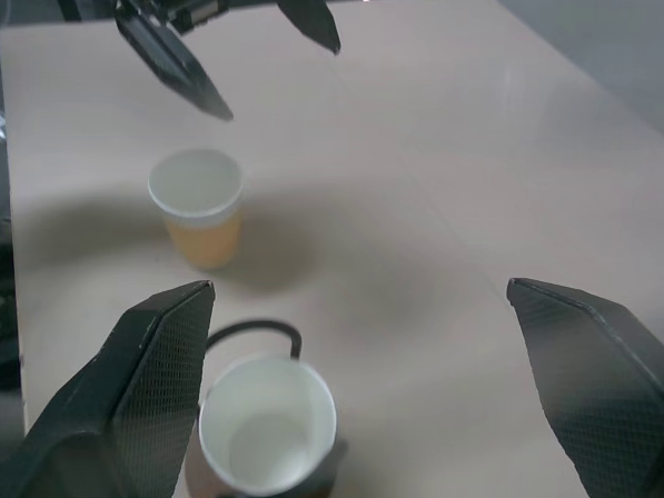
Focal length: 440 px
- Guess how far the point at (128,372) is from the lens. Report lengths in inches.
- 2.5 in
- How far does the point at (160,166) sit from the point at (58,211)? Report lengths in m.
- 0.145 m
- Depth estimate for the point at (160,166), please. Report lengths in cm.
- 33.4 cm
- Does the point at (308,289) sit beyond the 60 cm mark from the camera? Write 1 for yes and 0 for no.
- 0
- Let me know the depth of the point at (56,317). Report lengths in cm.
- 34.5 cm
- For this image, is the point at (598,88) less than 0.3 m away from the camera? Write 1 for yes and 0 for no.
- 0
